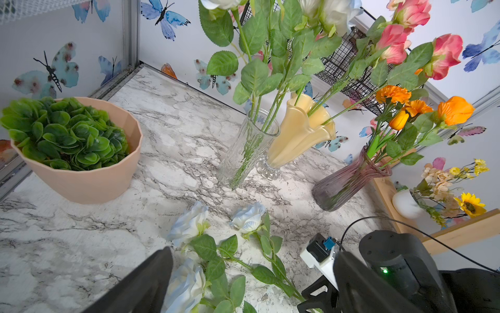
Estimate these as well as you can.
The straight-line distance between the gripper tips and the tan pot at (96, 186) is 28.8cm.
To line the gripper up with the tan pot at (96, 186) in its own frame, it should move 23.4cm left and 6.4cm down.
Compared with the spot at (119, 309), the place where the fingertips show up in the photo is higher.
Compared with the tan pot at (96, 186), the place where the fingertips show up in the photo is lower.
